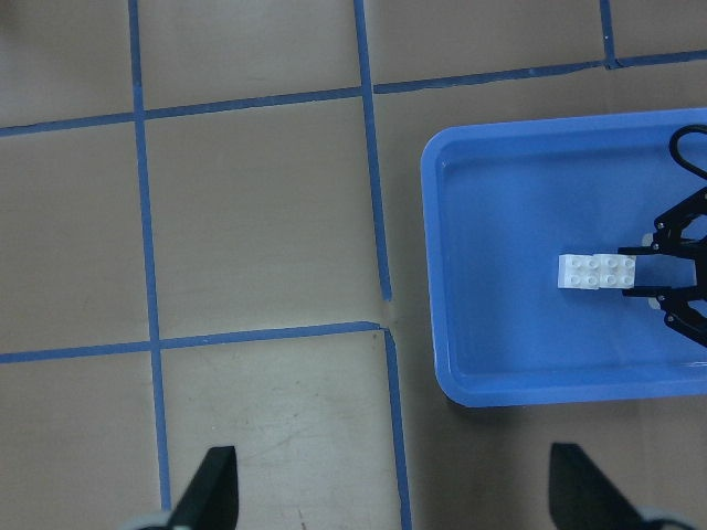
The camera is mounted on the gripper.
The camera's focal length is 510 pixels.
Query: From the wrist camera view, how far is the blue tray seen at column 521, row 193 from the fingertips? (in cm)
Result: 40 centimeters
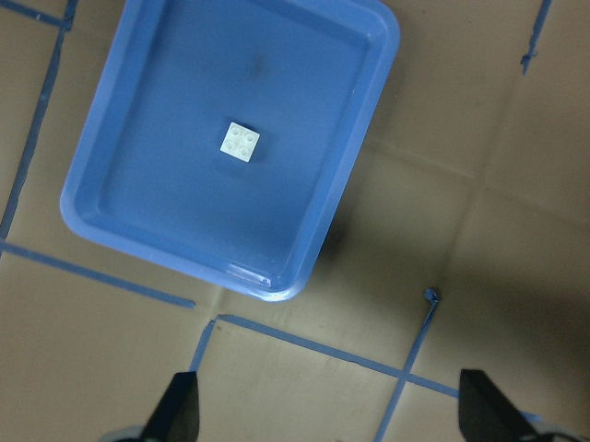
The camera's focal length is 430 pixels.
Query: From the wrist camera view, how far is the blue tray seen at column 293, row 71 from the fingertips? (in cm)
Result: 36 centimeters
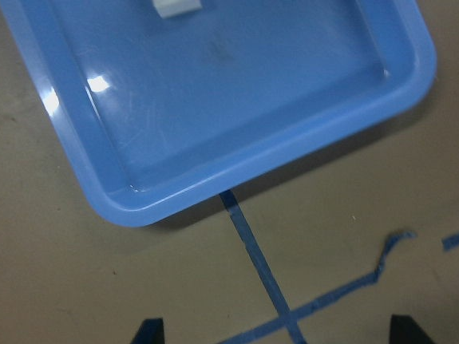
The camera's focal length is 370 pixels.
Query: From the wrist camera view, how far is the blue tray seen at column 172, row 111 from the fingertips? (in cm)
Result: 19 centimeters
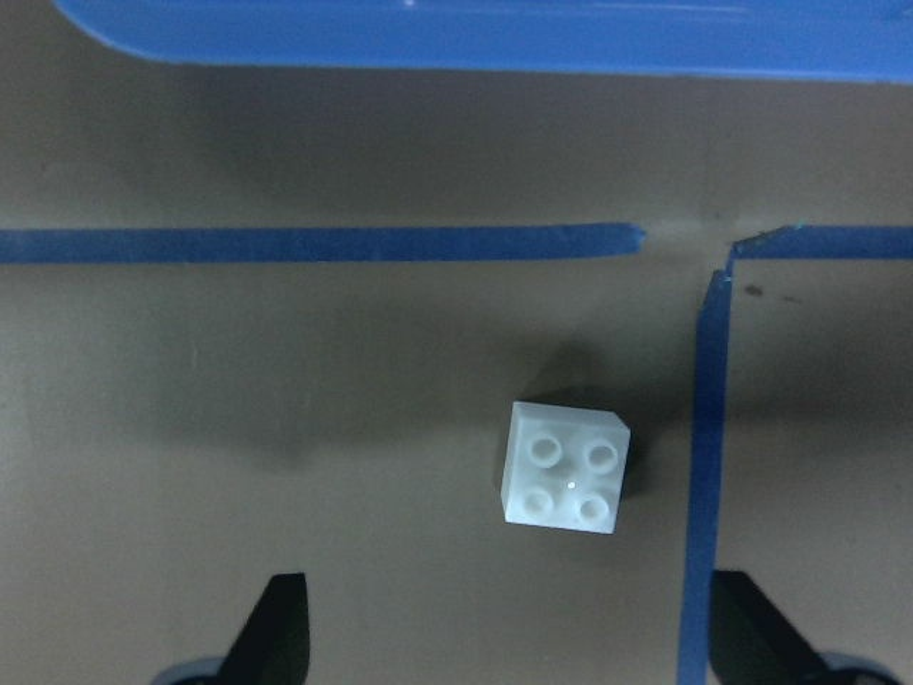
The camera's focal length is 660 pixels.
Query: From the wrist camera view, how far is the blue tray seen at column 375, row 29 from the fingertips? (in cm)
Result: 14 centimeters
